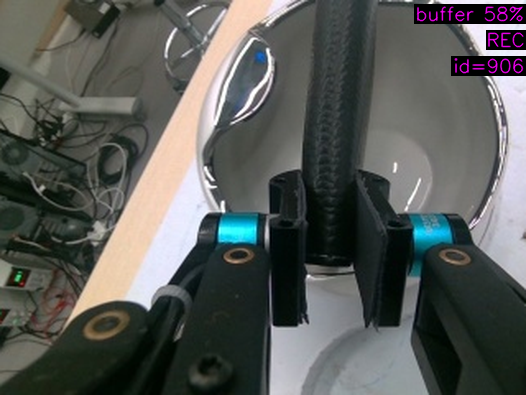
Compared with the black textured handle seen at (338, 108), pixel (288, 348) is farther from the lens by 101 mm.
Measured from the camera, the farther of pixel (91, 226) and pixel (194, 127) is pixel (91, 226).
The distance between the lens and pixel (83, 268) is 1317 mm.
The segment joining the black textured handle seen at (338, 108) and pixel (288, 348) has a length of 152 mm.
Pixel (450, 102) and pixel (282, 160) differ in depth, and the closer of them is pixel (450, 102).
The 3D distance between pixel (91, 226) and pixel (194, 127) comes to 1177 mm.
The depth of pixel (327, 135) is 104 mm.
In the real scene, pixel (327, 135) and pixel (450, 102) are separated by 96 mm, point to point.
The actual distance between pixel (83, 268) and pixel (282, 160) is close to 1324 mm.
